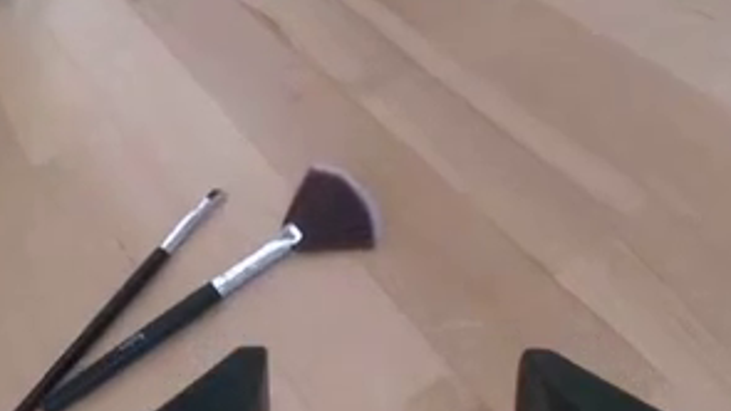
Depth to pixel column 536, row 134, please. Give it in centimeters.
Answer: 32.6 centimeters
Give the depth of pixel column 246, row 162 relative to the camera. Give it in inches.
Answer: 14.4 inches
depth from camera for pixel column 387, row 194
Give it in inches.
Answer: 13.0 inches
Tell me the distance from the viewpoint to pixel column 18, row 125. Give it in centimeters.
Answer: 44.2 centimeters
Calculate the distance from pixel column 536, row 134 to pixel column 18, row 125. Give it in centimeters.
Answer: 28.5 centimeters
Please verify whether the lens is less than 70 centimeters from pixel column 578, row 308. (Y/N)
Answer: Y
